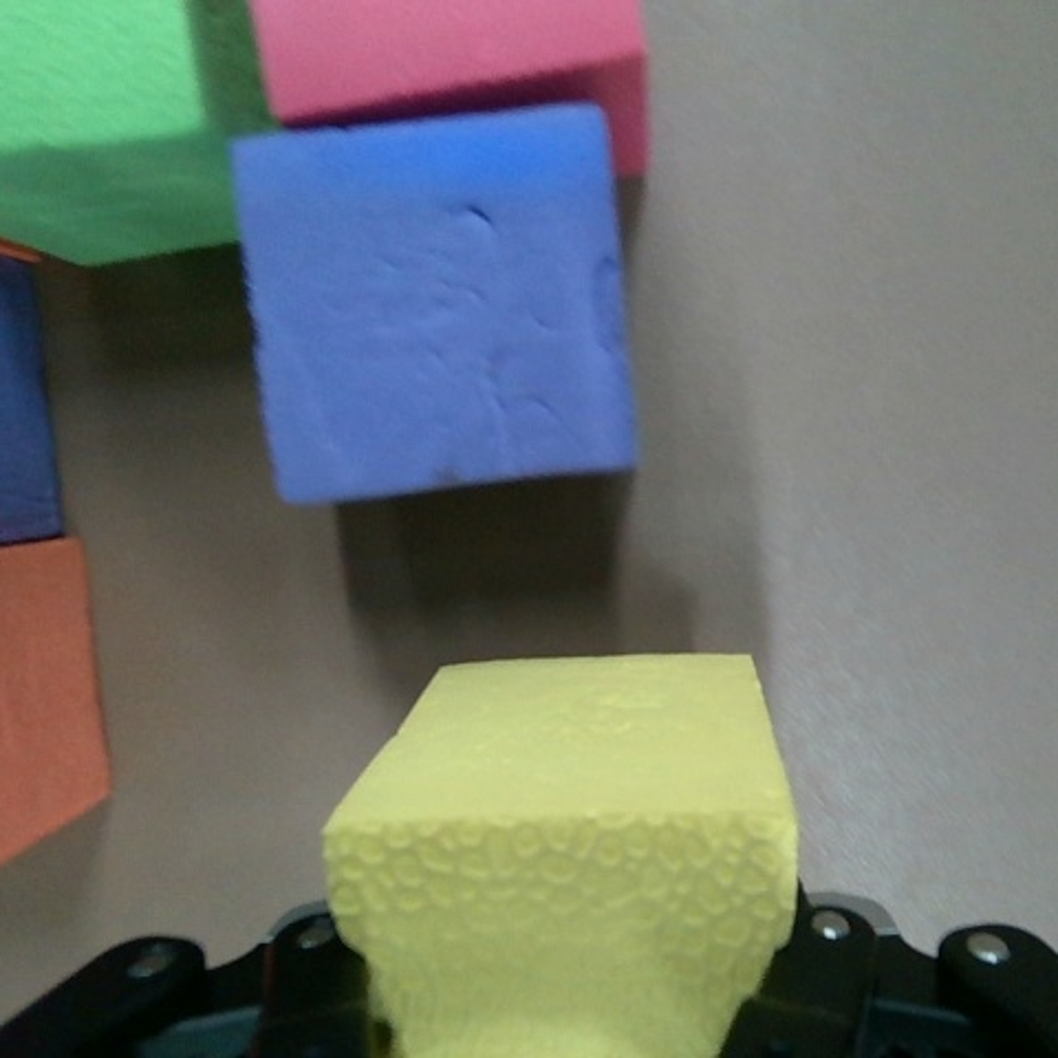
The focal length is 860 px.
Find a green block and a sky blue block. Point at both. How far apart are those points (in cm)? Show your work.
Green block: at (91, 111), depth ~ 13.3 cm
Sky blue block: at (435, 285), depth ~ 13.5 cm
Gap across the image ~ 6.1 cm
Depth gap = 13.5 - 13.3 = 0.2 cm
Straight-line distance = sqrt(gap across the image**2 + depth gap**2) = sqrt(6.1**2 + 0.2**2) = 6.1 cm
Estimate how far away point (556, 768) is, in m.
0.12
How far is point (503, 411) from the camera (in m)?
0.14
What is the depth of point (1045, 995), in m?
0.10
